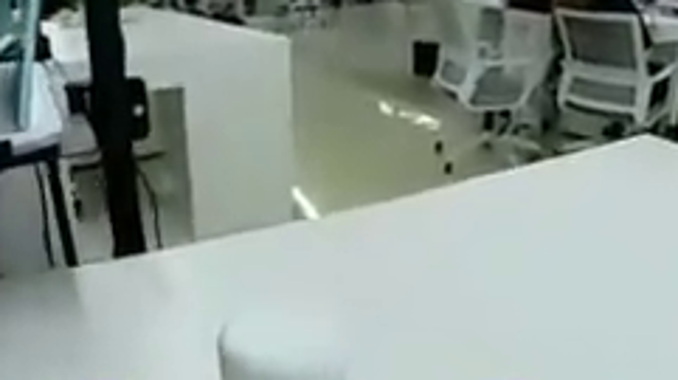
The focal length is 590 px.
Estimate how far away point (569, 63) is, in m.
2.701
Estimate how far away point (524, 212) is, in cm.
62.4
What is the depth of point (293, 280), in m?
0.502
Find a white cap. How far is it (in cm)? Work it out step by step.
Pixel: (282, 375)
Edge pixels: (220, 367), (344, 367)
Span in pixels = 344 - 220 = 124 px
True span ≈ 2.9 cm
Distance from the camera = focal length · true span / span in pixels = 590 · 2.9 / 124 = 13.8 cm
